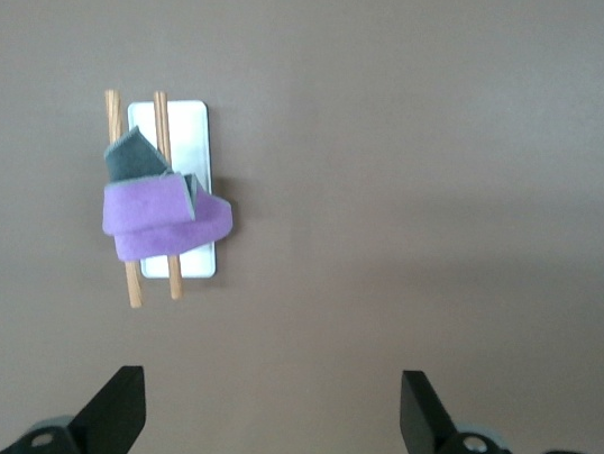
[request] What's the range from the camera to the towel at pixel (159, 221) in cm?
[reply] 47.6cm
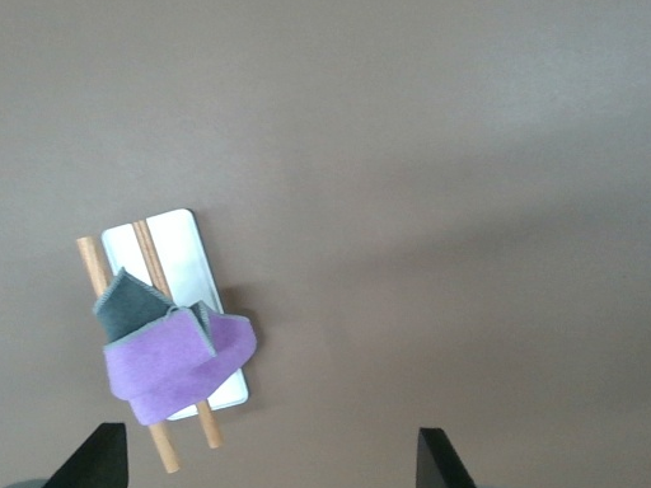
[request] What's the range from the camera to the towel at pixel (168, 362) in cm?
[reply] 43.9cm
